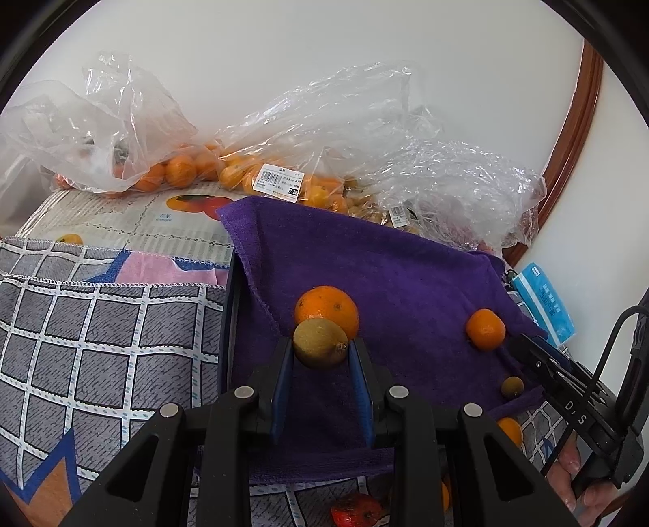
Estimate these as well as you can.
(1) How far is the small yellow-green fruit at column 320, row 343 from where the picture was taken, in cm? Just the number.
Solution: 10.8
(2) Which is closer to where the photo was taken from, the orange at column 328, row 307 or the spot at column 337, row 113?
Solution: orange at column 328, row 307
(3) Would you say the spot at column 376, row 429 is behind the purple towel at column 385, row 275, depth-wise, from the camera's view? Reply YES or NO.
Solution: NO
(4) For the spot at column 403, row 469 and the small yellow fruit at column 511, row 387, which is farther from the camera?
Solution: small yellow fruit at column 511, row 387
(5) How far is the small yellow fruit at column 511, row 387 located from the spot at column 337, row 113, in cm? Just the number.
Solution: 35.8
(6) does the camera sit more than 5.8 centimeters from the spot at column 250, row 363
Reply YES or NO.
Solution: YES
